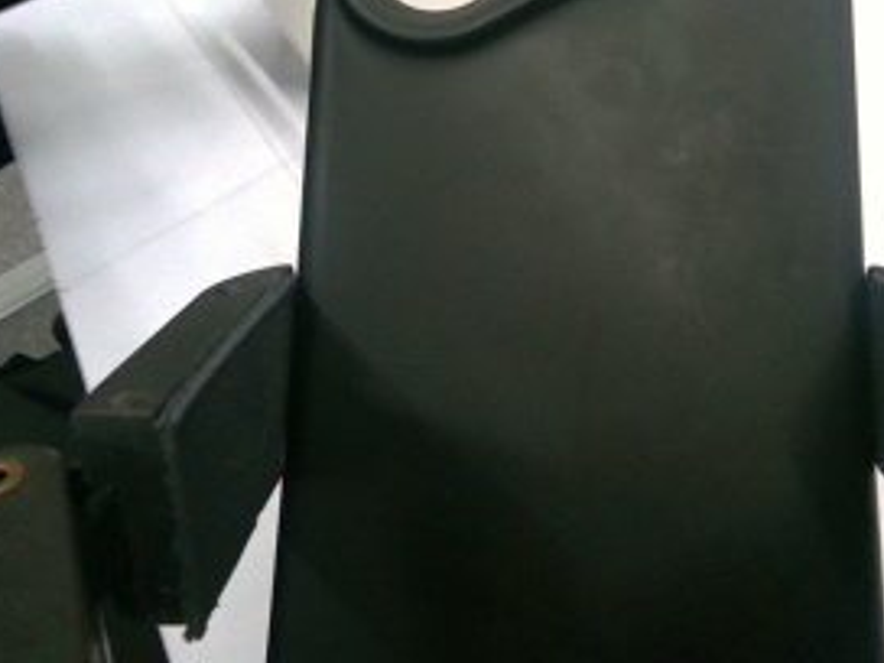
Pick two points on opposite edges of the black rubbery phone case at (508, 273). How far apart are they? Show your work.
True size: about 6.8 cm
Opposite edges: (300, 273), (862, 273)
Size in pixels = 862 - 300 = 562 px
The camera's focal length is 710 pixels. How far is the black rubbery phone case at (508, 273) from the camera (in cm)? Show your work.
Distance = focal length * true size / size in pixels = 710 * 6.8 / 562 = 8.6 cm
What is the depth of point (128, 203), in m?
0.319
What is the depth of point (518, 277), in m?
0.083
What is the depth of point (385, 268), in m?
0.085
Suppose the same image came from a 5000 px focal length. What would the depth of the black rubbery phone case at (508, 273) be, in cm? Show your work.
Distance = focal length * true size / size in pixels = 5000 * 6.8 / 562 = 60.5 cm
